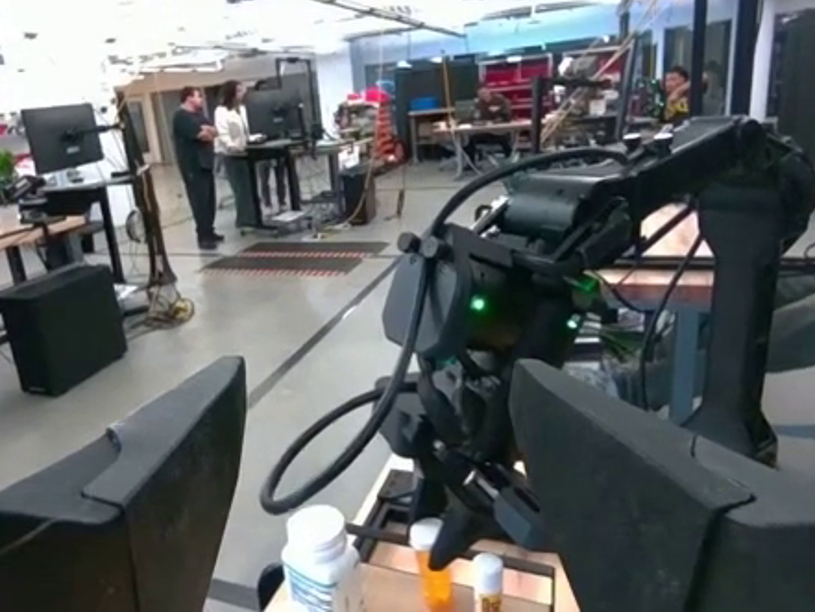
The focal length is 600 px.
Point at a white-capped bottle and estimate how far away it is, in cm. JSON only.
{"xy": [322, 557], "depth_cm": 40.3}
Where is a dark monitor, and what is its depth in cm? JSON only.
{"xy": [60, 124], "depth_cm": 371.2}
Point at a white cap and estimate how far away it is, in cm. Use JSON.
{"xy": [425, 529], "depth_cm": 44.4}
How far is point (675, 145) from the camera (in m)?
0.409
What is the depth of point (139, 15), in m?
5.532
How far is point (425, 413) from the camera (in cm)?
40.7
